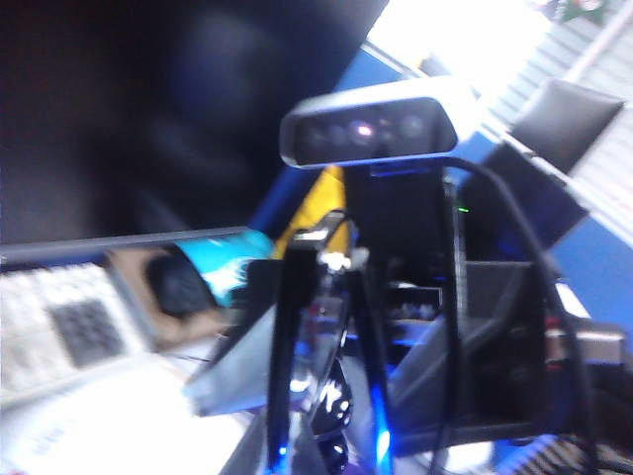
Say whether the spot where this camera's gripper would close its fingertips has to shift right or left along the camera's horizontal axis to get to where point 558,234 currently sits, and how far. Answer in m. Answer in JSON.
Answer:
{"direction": "right", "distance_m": 0.124}

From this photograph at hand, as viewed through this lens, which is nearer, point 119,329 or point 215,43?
point 215,43

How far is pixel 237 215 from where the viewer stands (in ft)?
1.821

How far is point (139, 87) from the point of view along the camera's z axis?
1.076 ft

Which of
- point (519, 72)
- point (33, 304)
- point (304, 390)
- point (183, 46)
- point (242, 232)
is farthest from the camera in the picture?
point (519, 72)

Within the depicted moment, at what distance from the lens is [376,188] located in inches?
7.08

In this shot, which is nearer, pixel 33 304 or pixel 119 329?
pixel 33 304

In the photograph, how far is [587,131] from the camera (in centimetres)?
81.0

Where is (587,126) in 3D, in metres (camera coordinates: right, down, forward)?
(0.473, -0.203, 0.815)

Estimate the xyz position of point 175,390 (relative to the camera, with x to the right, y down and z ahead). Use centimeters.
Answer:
(-18.2, 18.4, 54.8)

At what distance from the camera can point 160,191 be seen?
1.402 feet

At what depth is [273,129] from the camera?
0.476 metres

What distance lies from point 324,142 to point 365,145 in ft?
0.055

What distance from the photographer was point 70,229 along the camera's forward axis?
1.264 feet

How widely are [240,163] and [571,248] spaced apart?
1.768 ft

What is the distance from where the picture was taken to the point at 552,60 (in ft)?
8.524

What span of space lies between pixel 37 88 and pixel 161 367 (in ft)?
1.251

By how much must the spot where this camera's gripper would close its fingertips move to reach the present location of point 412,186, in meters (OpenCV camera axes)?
(0.043, -0.058, 0.078)

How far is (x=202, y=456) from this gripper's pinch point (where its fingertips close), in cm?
46.9

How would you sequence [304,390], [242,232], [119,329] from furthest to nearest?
[242,232], [119,329], [304,390]

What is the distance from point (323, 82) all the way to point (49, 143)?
26.9 cm

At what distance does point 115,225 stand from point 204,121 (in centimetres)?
12.9

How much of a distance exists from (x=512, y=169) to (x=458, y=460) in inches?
21.90

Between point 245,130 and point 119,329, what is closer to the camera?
point 245,130

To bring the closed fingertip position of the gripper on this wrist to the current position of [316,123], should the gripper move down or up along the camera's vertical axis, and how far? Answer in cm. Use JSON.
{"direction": "up", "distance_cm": 8.2}

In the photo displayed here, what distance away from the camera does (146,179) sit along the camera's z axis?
15.84 inches

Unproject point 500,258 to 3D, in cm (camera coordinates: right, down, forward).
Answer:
(9.0, 1.0, 23.0)
